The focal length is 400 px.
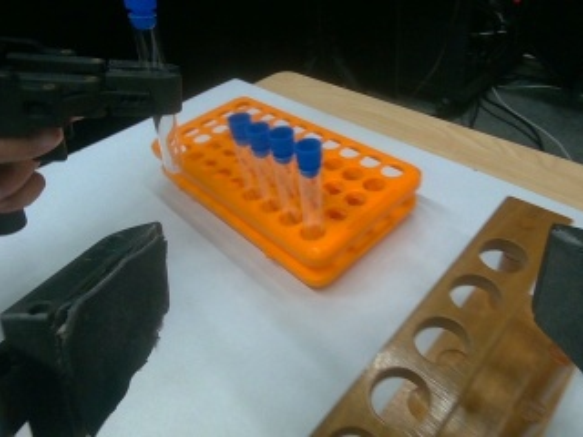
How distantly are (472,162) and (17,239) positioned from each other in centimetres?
46.8

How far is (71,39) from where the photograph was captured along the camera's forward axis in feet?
3.016

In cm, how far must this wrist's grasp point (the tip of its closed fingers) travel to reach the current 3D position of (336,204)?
18.1

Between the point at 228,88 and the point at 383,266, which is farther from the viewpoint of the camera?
the point at 228,88

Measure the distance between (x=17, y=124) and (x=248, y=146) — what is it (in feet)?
0.437

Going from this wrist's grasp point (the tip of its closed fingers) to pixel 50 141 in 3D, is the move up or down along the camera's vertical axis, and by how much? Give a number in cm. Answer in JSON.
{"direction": "up", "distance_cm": 4.7}

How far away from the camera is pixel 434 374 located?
0.152m

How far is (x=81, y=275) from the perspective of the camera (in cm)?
6.6

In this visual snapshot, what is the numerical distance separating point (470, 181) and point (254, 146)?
220mm

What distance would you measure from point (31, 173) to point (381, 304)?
23.8 centimetres

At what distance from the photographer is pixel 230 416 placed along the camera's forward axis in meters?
0.237

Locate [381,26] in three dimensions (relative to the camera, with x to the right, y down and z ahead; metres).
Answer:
(0.344, -0.732, 1.486)

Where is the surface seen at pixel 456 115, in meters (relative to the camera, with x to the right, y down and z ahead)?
(0.699, -0.436, 1.642)

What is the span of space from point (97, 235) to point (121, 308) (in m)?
0.345

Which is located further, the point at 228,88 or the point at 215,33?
the point at 215,33

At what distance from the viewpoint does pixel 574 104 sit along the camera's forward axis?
1589 mm

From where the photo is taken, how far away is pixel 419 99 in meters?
1.630

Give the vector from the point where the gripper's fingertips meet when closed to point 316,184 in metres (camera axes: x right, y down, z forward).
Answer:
(0.001, -0.027, 0.128)

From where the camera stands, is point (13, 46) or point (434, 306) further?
point (13, 46)

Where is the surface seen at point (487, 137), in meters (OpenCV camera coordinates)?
(0.227, -0.094, 0.447)

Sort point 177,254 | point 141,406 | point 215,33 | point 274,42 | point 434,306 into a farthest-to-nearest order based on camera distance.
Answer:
point 274,42 → point 215,33 → point 177,254 → point 141,406 → point 434,306

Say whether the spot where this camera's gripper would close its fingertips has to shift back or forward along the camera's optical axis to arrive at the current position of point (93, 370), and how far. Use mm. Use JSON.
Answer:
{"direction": "back", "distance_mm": 48}

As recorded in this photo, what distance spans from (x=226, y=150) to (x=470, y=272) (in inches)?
10.02

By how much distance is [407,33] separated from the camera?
4.792ft

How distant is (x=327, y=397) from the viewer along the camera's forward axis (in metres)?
0.236

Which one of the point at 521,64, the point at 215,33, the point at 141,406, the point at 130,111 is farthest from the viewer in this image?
the point at 521,64

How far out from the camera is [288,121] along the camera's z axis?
397mm
